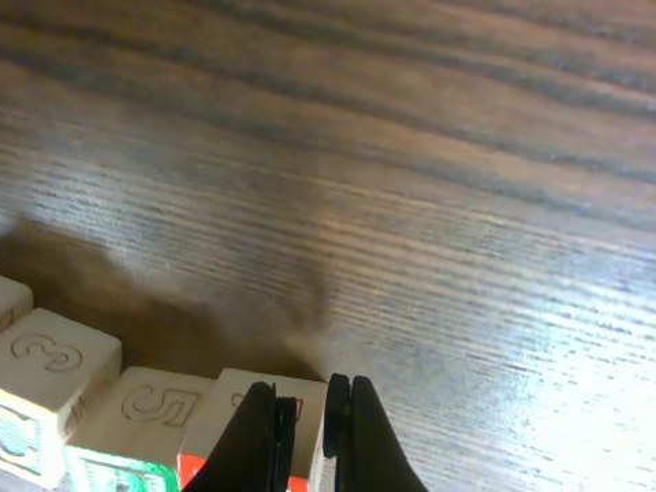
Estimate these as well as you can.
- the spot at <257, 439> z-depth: 6.6 cm
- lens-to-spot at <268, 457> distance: 6.9 cm
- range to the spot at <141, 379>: 11.9 cm
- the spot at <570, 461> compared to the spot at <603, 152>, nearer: The spot at <603, 152>
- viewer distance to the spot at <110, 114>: 9.8 cm
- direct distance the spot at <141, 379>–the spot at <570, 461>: 11.4 cm
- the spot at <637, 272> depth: 9.6 cm
